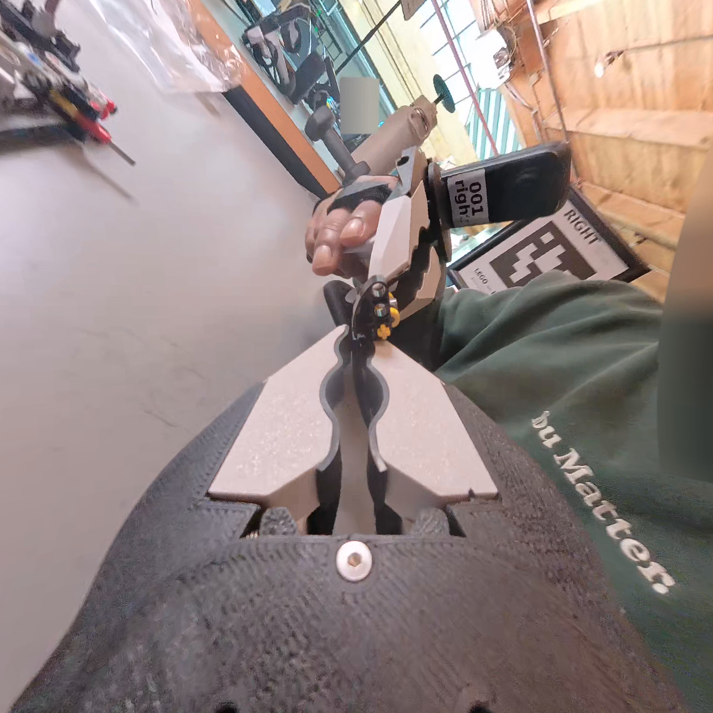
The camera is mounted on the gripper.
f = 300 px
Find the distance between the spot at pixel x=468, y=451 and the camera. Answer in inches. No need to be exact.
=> Roughly 3 in
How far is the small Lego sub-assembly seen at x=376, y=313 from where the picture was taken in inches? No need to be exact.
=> Roughly 4 in
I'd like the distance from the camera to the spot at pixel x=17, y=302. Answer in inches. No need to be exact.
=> Roughly 5 in
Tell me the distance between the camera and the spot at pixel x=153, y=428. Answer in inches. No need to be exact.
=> Roughly 5 in
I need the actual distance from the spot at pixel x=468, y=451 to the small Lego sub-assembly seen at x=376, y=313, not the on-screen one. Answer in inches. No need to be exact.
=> Roughly 2 in
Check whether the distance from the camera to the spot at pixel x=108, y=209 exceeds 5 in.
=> Yes
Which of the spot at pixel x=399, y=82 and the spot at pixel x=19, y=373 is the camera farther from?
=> The spot at pixel x=399, y=82
